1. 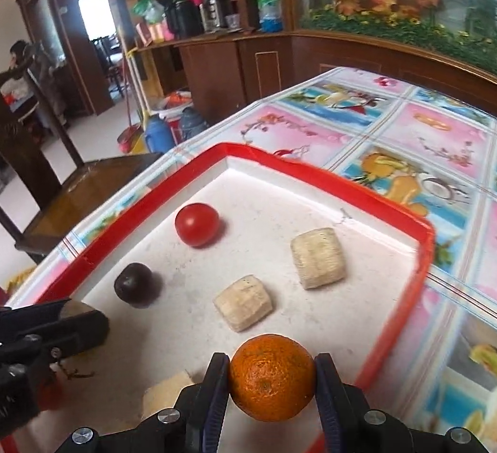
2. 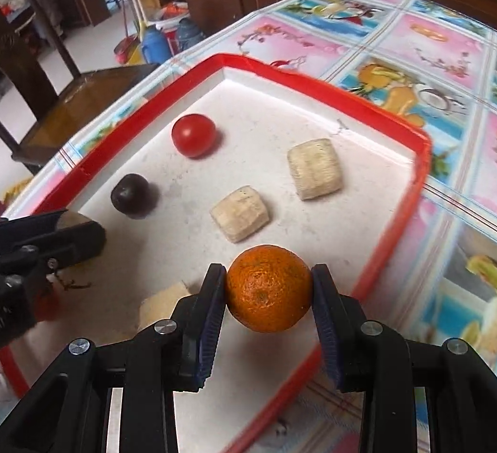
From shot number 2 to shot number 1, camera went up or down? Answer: Up
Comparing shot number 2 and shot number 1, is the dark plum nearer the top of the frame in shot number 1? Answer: No
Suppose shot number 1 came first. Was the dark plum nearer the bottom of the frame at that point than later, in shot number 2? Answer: Yes
